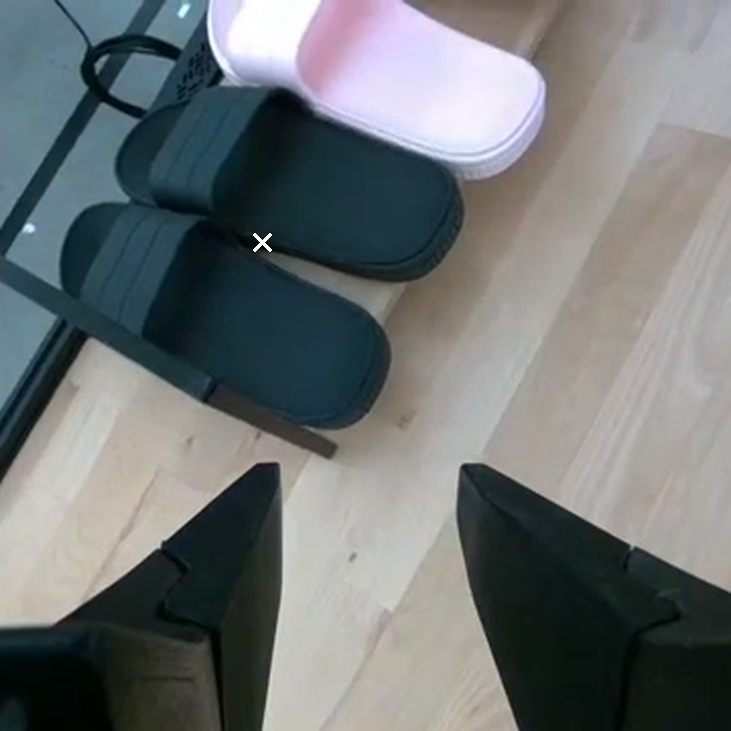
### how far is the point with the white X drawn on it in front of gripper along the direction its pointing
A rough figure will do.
0.31 m

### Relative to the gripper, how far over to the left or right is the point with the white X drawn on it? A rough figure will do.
left: 0.04 m

